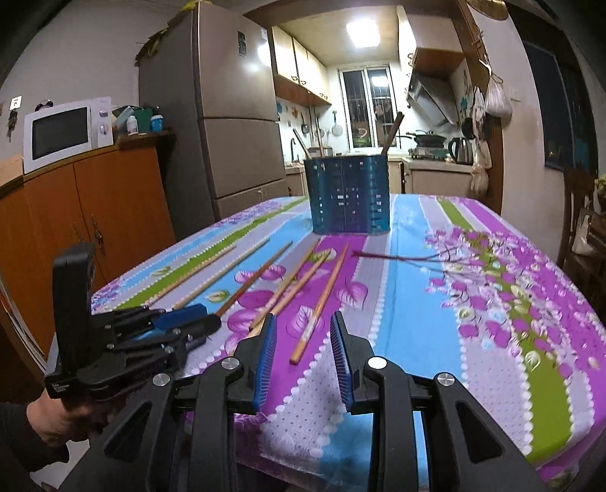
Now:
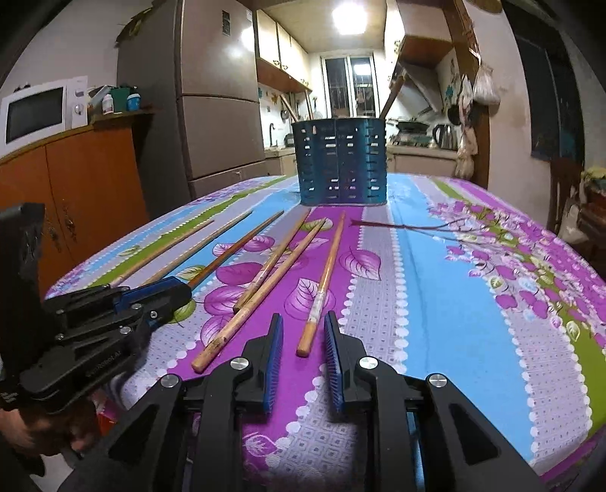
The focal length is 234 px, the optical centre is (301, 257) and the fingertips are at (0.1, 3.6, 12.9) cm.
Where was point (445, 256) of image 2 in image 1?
[426, 288]
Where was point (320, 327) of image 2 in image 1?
[309, 344]
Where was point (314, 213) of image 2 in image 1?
[323, 243]
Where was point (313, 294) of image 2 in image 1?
[309, 319]
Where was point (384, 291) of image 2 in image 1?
[363, 319]
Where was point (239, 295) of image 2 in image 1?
[254, 317]
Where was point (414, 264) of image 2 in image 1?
[395, 295]
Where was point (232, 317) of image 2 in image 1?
[247, 334]
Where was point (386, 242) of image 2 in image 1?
[377, 274]
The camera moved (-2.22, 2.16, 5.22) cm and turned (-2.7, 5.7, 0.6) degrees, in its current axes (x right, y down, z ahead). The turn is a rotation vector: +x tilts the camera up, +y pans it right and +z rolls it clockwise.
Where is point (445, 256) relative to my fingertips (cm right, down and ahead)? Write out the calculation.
Match in image 1: (426, 288)
Lens distortion: too large to triangulate
Estimated depth ≈ 18.8 cm
Right of the camera ≈ 13.4 cm
Down from the camera ≈ -0.1 cm
Offset = (right, down, depth) - fingertips = (13.4, -0.1, 18.8) - (0.1, 3.6, 12.9) = (13.3, -3.7, 5.9) cm
Between the fingers? no
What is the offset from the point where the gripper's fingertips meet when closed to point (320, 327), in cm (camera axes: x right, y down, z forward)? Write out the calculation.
Match in image 1: (309, 344)
Lens distortion: small
Corrected for the turn = (309, 344) rotated by (2.7, -5.7, -0.6) degrees = (287, 332)
Parallax in x = 287 - 320 = -33 px
Pixels from centre = 287 - 301 = -14 px
Depth = (focal length * move right - pixels from centre * move ahead) / parallax = (234 * (-2.22) - (-14) * 5.22) / (-33) = (-519.48 - (-73.08)) / (-33) = -446.4 / (-33) = 13.5 cm
Right of the camera = (x - centre x) * depth / focal length = (320 - 301) * 13.5 / 234 = 1.1 cm
Down from the camera = (y - centre y) * depth / focal length = (327 - 257) * 13.5 / 234 = 4.0 cm
Offset = (right, down, depth) - fingertips = (1.1, 4.0, 13.5) - (0.1, 3.6, 12.9) = (1.0, 0.4, 0.6) cm
Between the fingers? yes
